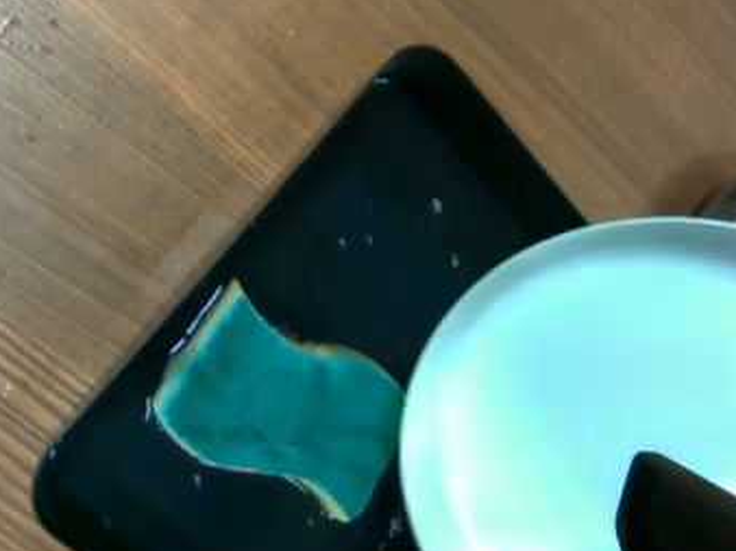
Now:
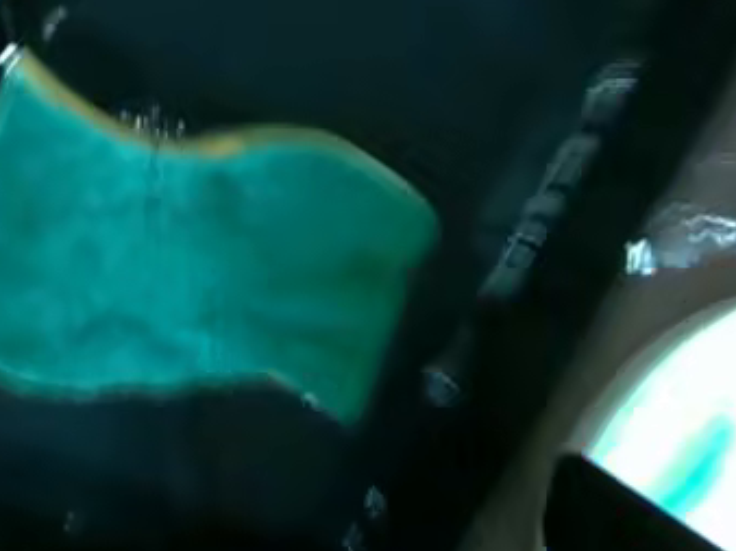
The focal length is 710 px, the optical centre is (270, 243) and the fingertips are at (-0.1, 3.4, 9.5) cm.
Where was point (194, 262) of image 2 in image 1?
[300, 409]
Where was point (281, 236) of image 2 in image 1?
[344, 405]
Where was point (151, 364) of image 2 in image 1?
[265, 460]
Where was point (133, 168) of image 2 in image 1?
[284, 352]
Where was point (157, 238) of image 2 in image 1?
[286, 392]
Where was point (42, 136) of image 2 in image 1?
[246, 325]
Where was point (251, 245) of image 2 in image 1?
[329, 406]
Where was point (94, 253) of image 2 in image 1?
[252, 392]
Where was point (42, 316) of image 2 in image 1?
[215, 419]
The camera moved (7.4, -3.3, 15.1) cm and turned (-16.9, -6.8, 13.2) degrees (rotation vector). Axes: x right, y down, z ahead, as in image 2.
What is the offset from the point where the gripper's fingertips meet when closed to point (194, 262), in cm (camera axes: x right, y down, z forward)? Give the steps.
In image 1: (300, 409)
Lens distortion: small
With the camera's turn undone = (300, 409) rotated by (16.9, 6.8, -13.2) degrees = (396, 178)
Disparity in x = 396 - 194 = 202 px
Pixels from centre = 396 - 270 = 126 px
Depth = (focal length * move right - pixels from centre * move ahead) / disparity = (710 * 7.4 - 126 * 15.1) / 202 = (5254 - 1902.6) / 202 = 3351.4 / 202 = 16.6 cm
Right of the camera = (x - centre x) * depth / focal length = (194 - 270) * 16.6 / 710 = -1.8 cm
Down from the camera = (y - centre y) * depth / focal length = (262 - 243) * 16.6 / 710 = 0.4 cm
From the fingertips = (right, down, depth) - fingertips = (-1.8, 0.4, 16.6) - (-0.1, 3.4, 9.5) = (-1.7, -3.0, 7.1) cm
Would the fingertips close on that exact spot? no
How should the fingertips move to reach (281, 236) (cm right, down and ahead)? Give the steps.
In image 1: (344, 405)
Lens distortion: small
With the camera's turn undone = (344, 405) rotated by (16.9, 6.8, -13.2) degrees = (440, 165)
Disparity in x = 440 - 281 = 159 px
Pixels from centre = 440 - 270 = 170 px
Depth = (focal length * move right - pixels from centre * move ahead) / disparity = (710 * 7.4 - 170 * 15.1) / 159 = (5254 - 2567) / 159 = 2687 / 159 = 16.9 cm
Right of the camera = (x - centre x) * depth / focal length = (281 - 270) * 16.9 / 710 = 0.3 cm
Down from the camera = (y - centre y) * depth / focal length = (236 - 243) * 16.9 / 710 = -0.2 cm
From the fingertips = (right, down, depth) - fingertips = (0.3, -0.2, 16.9) - (-0.1, 3.4, 9.5) = (0.4, -3.6, 7.4) cm
Would the fingertips close on that exact spot? no
